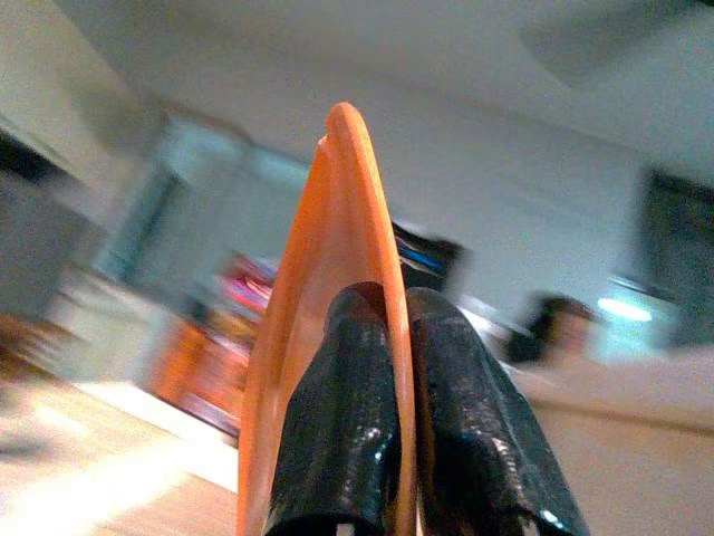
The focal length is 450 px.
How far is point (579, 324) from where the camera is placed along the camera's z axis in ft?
2.675

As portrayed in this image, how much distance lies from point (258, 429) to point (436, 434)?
166mm

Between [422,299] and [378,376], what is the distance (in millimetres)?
22

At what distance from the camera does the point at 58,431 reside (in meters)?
0.439

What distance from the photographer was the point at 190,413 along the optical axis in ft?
2.075

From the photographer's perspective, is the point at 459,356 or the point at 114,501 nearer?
the point at 459,356

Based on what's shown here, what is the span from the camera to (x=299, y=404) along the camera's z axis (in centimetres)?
6.3

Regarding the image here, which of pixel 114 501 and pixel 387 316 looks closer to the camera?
pixel 387 316

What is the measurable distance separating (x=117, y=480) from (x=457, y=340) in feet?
1.414

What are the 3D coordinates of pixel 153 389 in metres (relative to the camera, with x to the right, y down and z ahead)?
(-0.303, 0.187, 0.661)

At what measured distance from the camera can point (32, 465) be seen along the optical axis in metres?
0.353

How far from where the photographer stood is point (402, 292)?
7.7 cm

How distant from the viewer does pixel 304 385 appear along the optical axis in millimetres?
65

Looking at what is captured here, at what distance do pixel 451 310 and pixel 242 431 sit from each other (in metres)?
0.173

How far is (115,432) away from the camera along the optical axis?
19.70 inches

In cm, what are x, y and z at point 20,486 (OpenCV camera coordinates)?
(-23.9, 15.8, 31.7)

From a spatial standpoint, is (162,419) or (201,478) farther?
(162,419)
